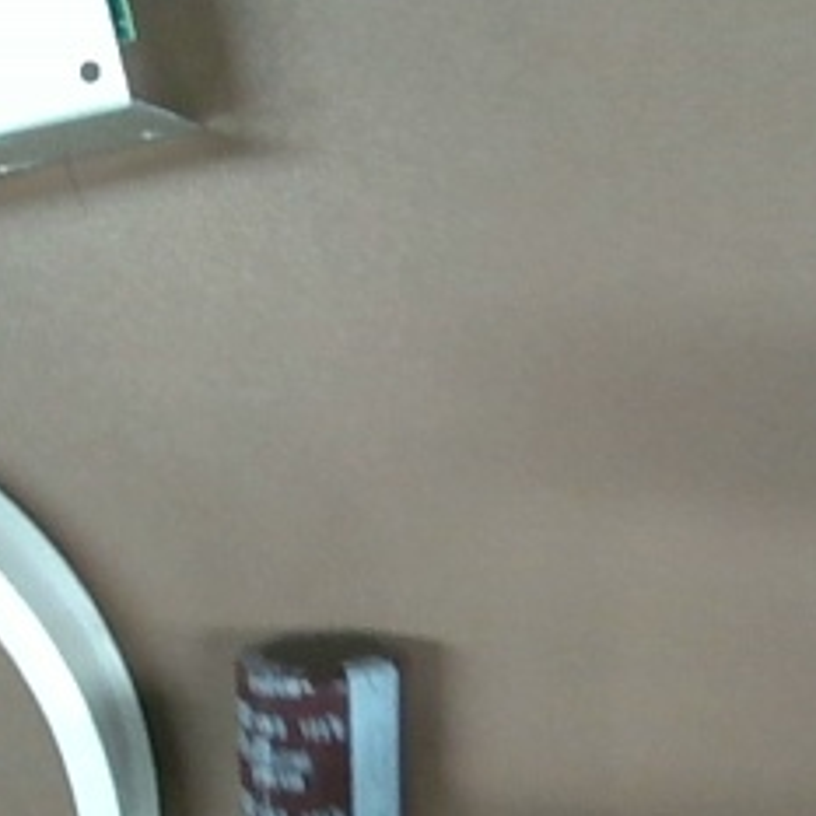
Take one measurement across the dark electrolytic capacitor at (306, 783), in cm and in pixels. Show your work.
Real size ~ 2.6 cm
Edges: (243, 785), (401, 780)
Size in pixels = sqrt((401 - 243)**2 + (785 - 780)**2) = 158 px
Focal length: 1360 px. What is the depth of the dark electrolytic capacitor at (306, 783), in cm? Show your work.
Depth = focal length * real size / size in pixels = 1360 * 2.6 / 158 = 22.4 cm
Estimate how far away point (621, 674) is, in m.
0.249
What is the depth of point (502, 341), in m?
0.234
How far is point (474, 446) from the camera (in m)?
0.238
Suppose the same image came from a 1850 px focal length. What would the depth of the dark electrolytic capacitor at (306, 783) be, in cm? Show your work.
Depth = focal length * real size / size in pixels = 1850 * 2.6 / 158 = 30.4 cm
